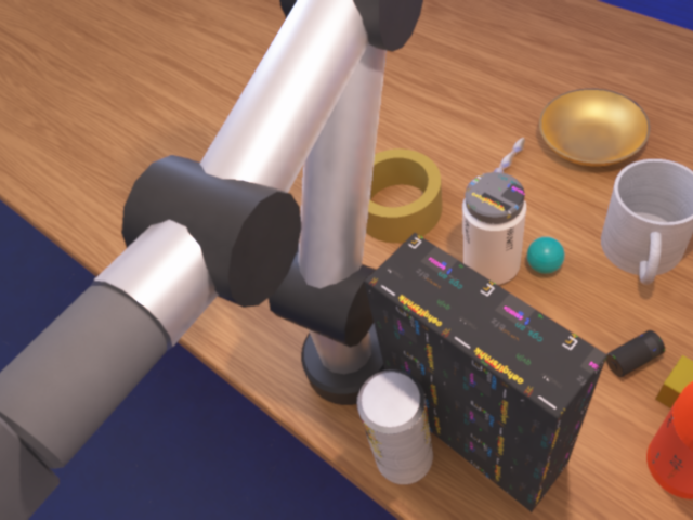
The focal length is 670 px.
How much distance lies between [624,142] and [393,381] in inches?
18.58

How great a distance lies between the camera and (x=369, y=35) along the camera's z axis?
428mm

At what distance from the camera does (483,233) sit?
640mm

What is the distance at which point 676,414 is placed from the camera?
49.9 centimetres

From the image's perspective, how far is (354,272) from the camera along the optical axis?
0.544 metres

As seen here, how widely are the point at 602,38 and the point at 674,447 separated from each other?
0.622 metres

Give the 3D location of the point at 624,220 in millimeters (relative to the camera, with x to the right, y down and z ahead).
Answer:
(277, -39, 650)

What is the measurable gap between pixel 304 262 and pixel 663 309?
383 mm

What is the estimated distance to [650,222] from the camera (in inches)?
24.64

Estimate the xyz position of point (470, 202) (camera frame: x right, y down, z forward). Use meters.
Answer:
(0.119, -0.055, 0.631)

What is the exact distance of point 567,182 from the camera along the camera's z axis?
78.1 cm

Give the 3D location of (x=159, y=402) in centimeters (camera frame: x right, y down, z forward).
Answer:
(-40.2, 30.8, 145.9)

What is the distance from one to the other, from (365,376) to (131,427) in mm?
959

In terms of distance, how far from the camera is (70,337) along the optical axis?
0.318m

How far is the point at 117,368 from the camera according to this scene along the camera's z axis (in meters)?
0.323

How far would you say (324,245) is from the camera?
520 mm
